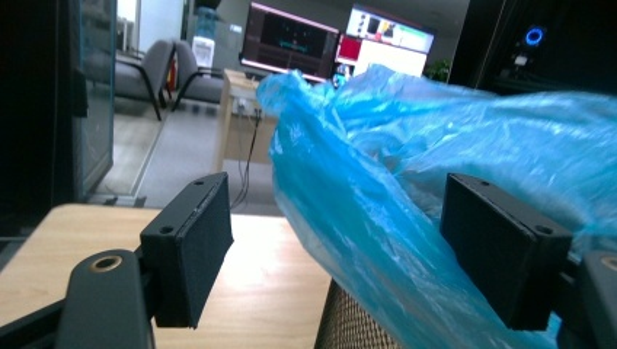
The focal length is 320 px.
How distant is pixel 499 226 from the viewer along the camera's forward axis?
73mm

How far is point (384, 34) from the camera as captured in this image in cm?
501.2

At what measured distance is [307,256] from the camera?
20.77 inches

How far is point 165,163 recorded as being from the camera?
2246 millimetres

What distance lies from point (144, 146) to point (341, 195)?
2.667 m

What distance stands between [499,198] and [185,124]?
338.9cm

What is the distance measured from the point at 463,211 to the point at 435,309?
0.030 metres

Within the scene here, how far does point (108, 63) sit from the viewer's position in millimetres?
1558

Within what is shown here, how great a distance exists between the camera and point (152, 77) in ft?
10.019

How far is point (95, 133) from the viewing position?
154.8 cm

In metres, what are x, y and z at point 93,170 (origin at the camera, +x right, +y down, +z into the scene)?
(-1.069, -0.015, 1.570)

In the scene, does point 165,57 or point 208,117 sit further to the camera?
point 208,117

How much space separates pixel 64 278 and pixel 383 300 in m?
0.420

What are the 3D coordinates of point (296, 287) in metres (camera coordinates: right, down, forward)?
(-0.016, 0.163, 0.452)

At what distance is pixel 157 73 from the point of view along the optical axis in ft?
10.194

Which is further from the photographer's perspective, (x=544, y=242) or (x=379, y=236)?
(x=379, y=236)

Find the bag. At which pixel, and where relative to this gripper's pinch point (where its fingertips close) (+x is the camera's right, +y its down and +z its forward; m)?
[377, 189], offset (0.014, -0.001, -0.002)

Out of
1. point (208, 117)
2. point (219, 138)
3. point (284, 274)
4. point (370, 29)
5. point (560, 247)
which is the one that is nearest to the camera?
point (560, 247)
